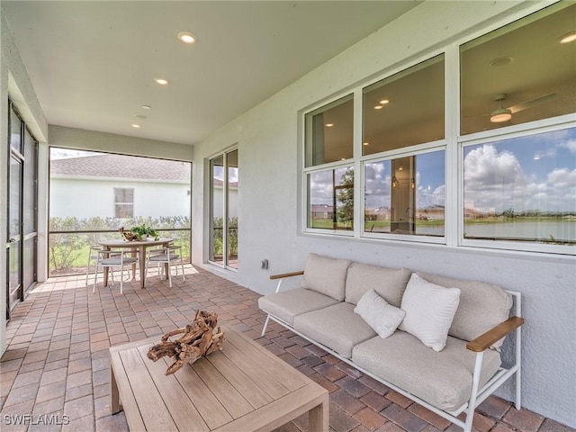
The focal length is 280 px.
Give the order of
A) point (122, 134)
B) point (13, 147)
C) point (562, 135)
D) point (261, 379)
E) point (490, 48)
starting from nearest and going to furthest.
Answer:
point (261, 379) < point (562, 135) < point (490, 48) < point (13, 147) < point (122, 134)

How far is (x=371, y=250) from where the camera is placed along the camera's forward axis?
2.71 meters

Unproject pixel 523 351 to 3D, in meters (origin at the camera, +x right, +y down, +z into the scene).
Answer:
(1.51, 0.87, 1.79)

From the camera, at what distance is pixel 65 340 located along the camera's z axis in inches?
108

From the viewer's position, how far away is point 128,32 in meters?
2.57

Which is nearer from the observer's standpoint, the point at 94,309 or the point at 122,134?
the point at 94,309

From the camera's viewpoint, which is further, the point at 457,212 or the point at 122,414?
the point at 457,212

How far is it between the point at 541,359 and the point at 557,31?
209 centimetres

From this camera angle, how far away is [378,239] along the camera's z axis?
2.73 metres

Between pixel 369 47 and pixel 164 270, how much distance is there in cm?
511

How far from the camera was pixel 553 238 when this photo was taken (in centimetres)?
176

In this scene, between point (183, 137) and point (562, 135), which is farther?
point (183, 137)

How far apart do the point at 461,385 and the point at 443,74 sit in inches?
87.9

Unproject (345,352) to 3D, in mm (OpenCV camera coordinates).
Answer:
(377, 899, 1835)

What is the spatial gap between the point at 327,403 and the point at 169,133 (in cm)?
586

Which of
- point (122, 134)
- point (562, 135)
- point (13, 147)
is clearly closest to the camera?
point (562, 135)

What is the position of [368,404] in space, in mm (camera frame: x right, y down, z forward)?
(523, 1223, 1805)

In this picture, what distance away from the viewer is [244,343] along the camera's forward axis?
1822mm

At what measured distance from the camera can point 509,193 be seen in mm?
1966

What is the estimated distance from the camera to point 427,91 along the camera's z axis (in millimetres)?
2490

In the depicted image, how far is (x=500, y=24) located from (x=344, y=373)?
276 cm

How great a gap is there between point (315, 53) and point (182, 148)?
4.67 m

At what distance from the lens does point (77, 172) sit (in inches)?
263
